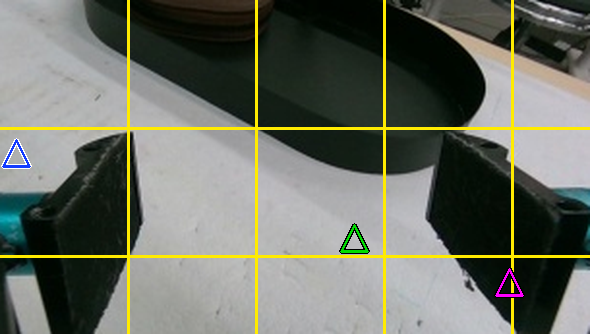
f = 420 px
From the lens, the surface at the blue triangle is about 198 millimeters away.
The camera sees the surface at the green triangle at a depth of 210 millimeters.
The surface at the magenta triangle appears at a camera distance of 91 millimeters.
